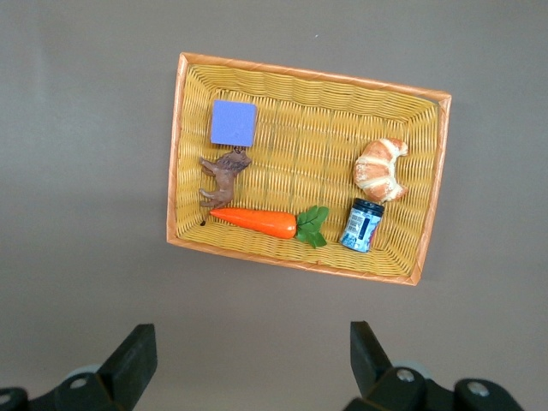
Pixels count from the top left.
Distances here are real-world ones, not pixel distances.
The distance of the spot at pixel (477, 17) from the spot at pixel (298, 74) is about 30.4 cm.
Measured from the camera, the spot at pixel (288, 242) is 54.2 cm away.
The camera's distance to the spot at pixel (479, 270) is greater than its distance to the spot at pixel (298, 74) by 9.4 cm.
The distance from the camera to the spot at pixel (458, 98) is 52.4 cm.
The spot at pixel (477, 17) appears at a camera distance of 50.9 cm.
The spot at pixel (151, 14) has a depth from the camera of 52.9 cm.
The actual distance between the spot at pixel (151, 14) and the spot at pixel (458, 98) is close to 51.1 cm.
